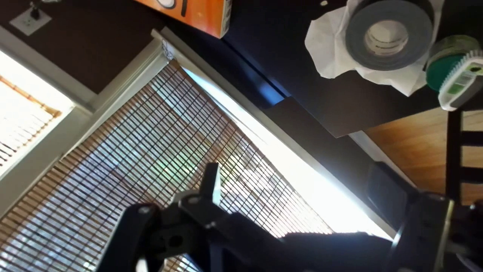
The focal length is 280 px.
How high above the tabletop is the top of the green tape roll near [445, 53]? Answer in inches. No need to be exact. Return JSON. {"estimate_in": 3}
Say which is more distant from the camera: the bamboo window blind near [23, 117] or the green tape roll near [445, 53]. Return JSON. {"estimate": "bamboo window blind"}
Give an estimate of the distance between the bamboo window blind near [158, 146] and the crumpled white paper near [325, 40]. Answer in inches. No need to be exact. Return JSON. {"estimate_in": 34}
